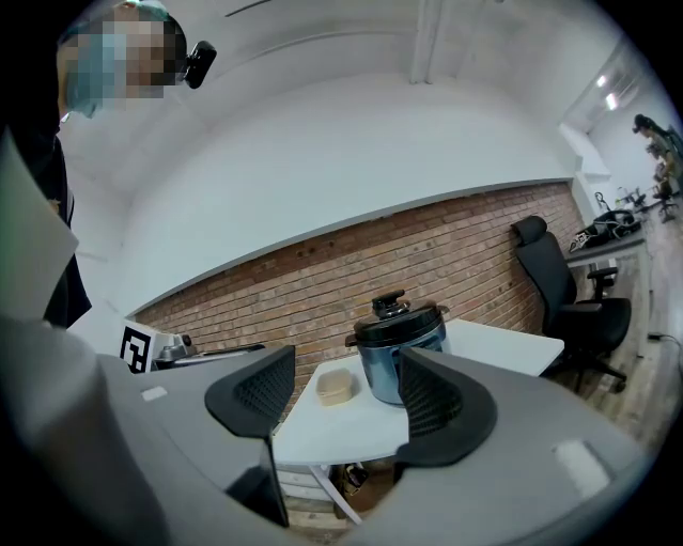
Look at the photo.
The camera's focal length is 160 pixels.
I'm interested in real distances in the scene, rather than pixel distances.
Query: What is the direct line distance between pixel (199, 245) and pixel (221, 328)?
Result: The distance separating pixel (199, 245) and pixel (221, 328) is roughly 57.5 centimetres.
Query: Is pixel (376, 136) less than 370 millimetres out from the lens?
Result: No
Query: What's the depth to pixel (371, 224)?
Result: Pixel (371, 224) lies at roughly 90.3 centimetres from the camera.
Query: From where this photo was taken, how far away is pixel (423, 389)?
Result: Looking through the camera, pixel (423, 389) is about 6.4 centimetres away.
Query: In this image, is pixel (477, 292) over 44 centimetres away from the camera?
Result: Yes
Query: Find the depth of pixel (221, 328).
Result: The z-distance from the camera to pixel (221, 328) is 92.1 centimetres.
